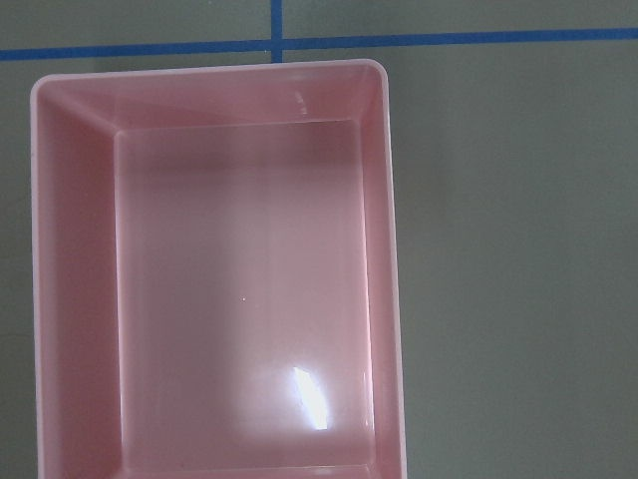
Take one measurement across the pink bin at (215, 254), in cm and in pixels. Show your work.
Real size ≈ 24.6 cm
Edges: (34, 279), (396, 268)
Size in the image = √((396 − 34)² + (279 − 268)²) = 362 px
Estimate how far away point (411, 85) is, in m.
0.416
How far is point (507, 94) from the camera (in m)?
0.414
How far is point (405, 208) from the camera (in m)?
0.411
